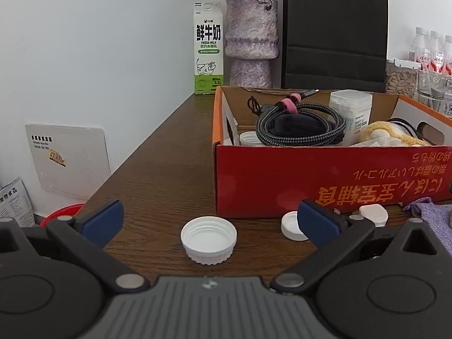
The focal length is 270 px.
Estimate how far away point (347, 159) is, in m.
0.20
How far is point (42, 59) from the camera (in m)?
0.86
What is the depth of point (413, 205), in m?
0.21
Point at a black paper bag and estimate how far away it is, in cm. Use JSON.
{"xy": [335, 14], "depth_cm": 55.2}
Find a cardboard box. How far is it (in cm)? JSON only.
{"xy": [258, 182], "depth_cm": 21.6}
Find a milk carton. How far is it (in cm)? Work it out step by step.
Position in the image: (208, 32)
Edges: (194, 48), (222, 47)
Apparent span = sqrt((222 - 194)^2 + (48 - 47)^2) = 28 px
Physical span ≈ 7.0 cm
Distance = focal length * physical span / apparent span = 270 * 7.0 / 28 = 67.5 cm
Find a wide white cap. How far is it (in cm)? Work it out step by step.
Position in the image: (208, 238)
Edges: (181, 240), (236, 240)
Apparent span = 236 - 181 = 55 px
Physical span ≈ 4.0 cm
Distance = focal length * physical span / apparent span = 270 * 4.0 / 55 = 19.6 cm
